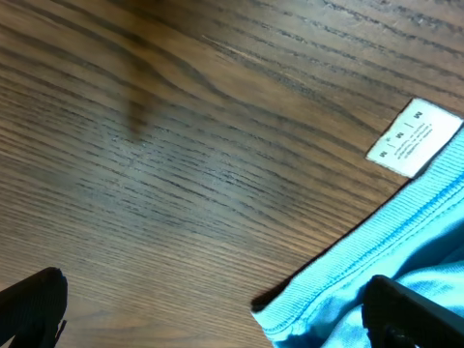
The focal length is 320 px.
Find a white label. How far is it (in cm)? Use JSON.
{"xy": [414, 136], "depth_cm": 11.4}
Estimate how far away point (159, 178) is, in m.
0.130
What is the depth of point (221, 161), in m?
0.124
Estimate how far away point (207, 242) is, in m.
0.150
